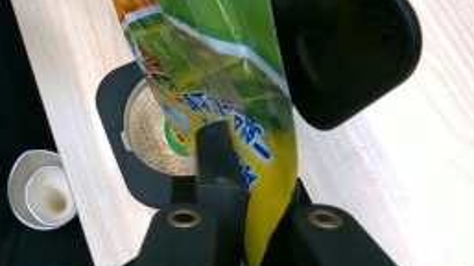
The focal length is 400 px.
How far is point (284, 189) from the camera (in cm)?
7.8
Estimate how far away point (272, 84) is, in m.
0.078
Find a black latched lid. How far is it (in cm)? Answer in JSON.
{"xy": [347, 26], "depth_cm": 13.8}
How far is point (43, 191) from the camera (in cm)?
41.6
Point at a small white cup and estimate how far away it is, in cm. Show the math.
Pixel: (37, 185)
Endpoints: (25, 152), (50, 227)
Size in pixels = √((50 − 25)² + (227 − 152)²) = 79 px
Physical size ≈ 8.0 cm
Depth = focal length × physical size / size in pixels = 400 × 8.0 / 79 = 40.5 cm
